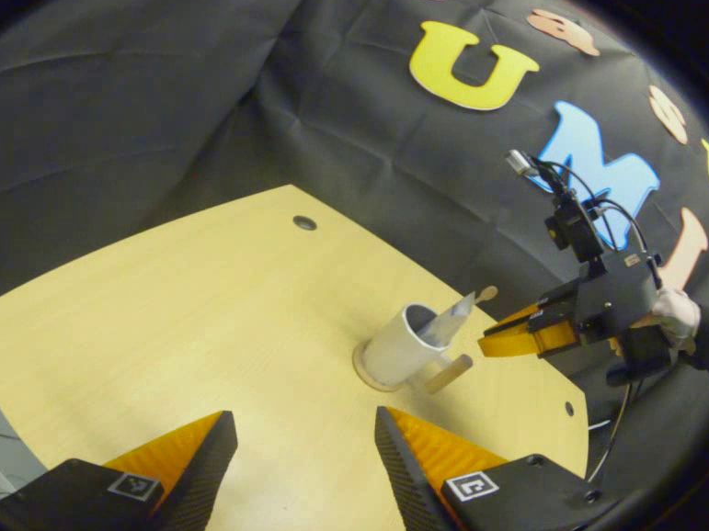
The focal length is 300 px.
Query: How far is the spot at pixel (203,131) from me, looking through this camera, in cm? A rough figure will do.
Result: 79cm from the camera.
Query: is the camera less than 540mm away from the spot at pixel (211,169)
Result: no
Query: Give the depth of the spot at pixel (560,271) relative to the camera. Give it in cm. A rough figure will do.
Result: The depth is 73cm.
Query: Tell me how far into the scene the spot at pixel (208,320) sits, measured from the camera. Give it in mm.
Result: The camera is 349mm from the spot at pixel (208,320).
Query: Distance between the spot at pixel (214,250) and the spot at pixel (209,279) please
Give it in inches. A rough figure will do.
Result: Roughly 3in in a straight line.
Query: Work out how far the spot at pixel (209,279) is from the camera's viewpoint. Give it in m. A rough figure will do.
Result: The depth is 0.41m.
